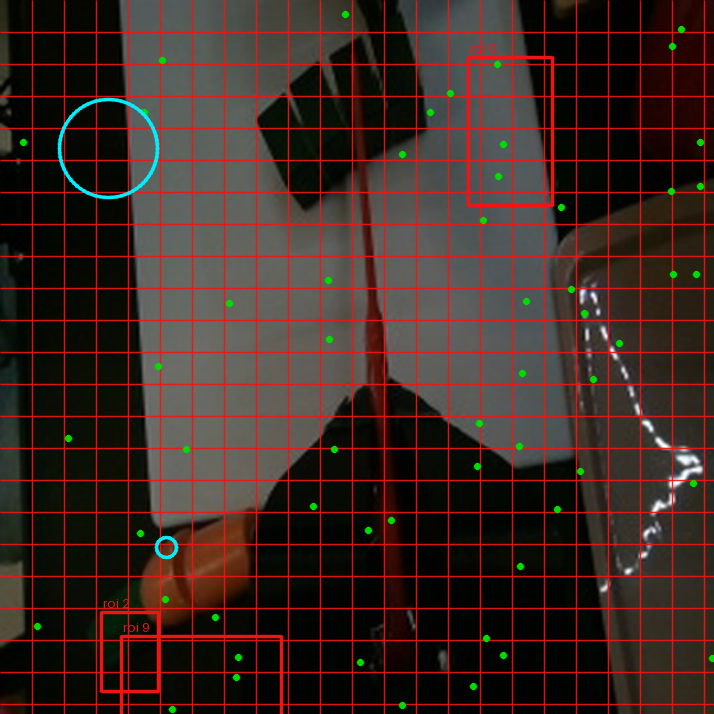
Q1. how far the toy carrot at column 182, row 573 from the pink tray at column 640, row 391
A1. 26.3 cm

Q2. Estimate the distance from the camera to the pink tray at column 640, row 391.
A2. 23.0 cm

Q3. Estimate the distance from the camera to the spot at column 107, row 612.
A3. 27.3 cm

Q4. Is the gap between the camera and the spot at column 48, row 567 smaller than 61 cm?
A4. yes

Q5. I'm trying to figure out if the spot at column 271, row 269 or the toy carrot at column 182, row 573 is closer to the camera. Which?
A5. the toy carrot at column 182, row 573

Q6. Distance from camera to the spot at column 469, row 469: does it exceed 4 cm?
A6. yes

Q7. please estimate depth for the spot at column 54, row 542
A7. 31.1 cm

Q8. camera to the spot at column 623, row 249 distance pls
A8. 23.5 cm

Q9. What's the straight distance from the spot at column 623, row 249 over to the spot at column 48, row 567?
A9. 40.6 cm

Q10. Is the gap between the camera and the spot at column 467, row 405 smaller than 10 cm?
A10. no

